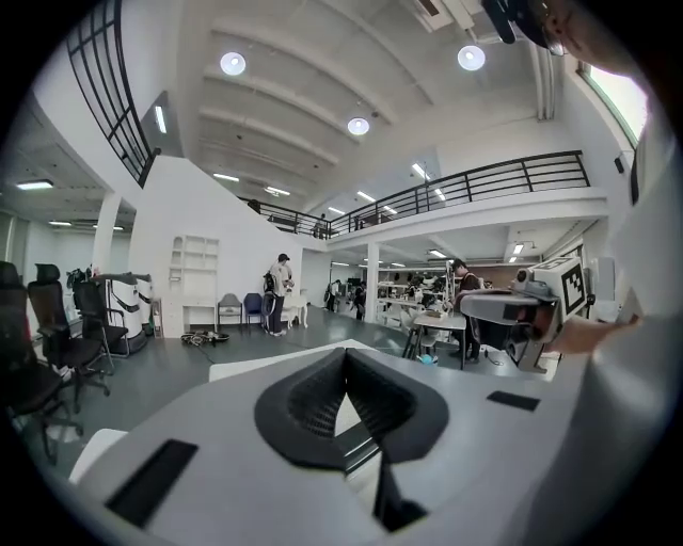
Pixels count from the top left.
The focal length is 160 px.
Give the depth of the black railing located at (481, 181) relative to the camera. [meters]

2.53

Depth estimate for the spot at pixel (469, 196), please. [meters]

2.68

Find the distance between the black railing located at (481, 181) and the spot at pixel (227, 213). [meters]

5.54

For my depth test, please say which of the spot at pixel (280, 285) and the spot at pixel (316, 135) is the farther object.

spot at pixel (316, 135)

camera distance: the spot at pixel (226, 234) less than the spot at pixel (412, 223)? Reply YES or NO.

YES.

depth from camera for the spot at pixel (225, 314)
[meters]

2.75

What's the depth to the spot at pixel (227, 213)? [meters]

2.95

